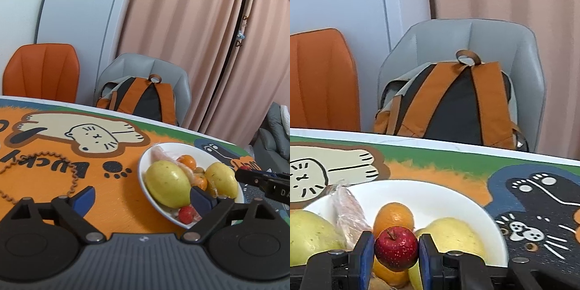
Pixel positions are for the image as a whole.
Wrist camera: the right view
Input: Compute the depth of the surface at x=311, y=287 in camera coordinates. A rough figure will do. Don't use digits.
Output: seven centimetres
Input: Compute the depth of the white bowl at x=487, y=223 in camera coordinates. A rough figure will do. Don't use digits.
Output: twenty-six centimetres
Input: Compute the depth of the orange-and-black backpack at x=454, y=101 in camera coordinates. A rough figure will do. Don't use digits.
Output: seventy-one centimetres
